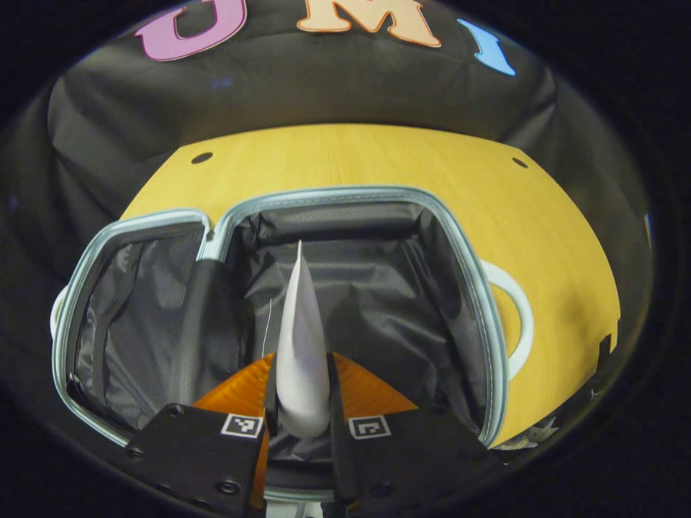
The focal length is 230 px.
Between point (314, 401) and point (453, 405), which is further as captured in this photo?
point (453, 405)

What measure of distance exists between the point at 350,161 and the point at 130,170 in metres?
0.70

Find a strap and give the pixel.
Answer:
(201, 323)

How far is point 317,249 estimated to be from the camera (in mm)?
256

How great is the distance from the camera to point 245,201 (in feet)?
0.71

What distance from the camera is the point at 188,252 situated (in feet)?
0.69

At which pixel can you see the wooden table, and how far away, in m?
[351,155], 0.424 m

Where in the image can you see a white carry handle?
[527,316]

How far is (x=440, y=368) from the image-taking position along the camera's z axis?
18.0 centimetres

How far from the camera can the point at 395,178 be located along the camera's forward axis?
0.38 metres

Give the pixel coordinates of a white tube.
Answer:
(299, 323)

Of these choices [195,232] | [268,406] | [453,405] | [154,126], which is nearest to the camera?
[268,406]

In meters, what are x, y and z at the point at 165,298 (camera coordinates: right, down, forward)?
(-0.186, 0.047, 0.184)

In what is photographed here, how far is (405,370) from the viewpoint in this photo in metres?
0.18

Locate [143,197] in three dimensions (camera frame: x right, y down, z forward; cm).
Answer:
(-43.8, -16.3, 34.7)

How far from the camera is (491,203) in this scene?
14.45 inches

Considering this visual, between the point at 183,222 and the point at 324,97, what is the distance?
0.50 metres

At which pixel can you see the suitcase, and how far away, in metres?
(468, 259), 0.188 metres

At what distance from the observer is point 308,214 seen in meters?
0.24

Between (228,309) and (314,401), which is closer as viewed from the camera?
(314,401)

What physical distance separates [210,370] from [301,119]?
0.64 meters

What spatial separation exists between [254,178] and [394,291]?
0.33 m
